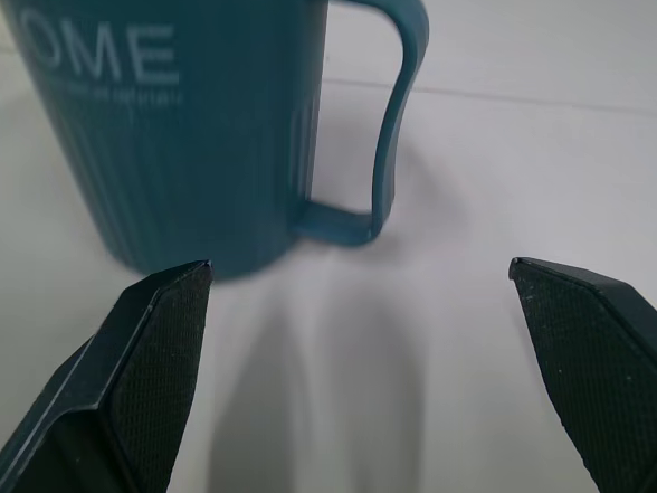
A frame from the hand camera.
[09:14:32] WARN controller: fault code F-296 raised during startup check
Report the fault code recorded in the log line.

Fault code F-296

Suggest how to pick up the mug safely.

Grip it firmly by the handle and keep it upright while lifting, in case there is something inside.

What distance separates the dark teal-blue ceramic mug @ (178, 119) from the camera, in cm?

9.6 cm.

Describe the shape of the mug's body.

It is round and tapers so that it is narrower toward the bottom.

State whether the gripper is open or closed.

The gripper is open, with a wide gap between its two fingers.

